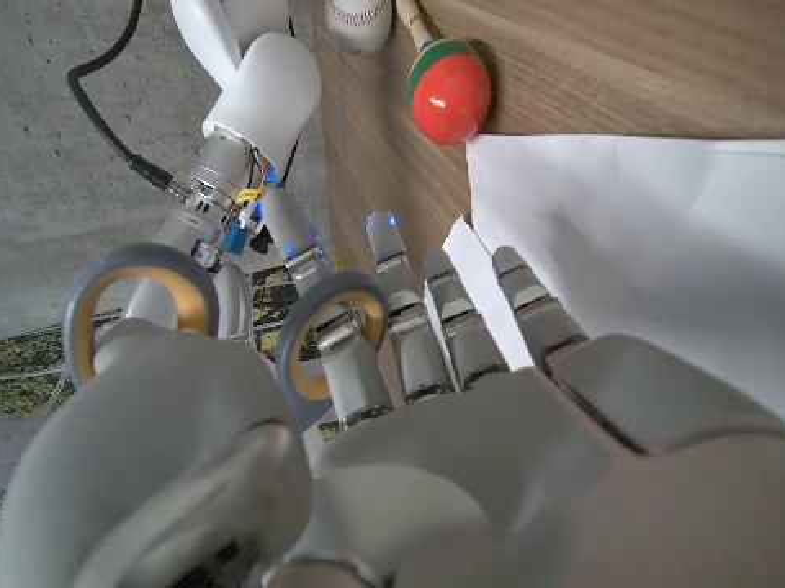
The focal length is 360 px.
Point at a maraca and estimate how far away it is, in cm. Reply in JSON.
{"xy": [447, 92], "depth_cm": 23.2}
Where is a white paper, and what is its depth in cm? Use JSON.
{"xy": [712, 247], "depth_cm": 14.4}
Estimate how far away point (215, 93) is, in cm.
76.4
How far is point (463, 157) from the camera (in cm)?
31.0
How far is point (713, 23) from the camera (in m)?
0.13
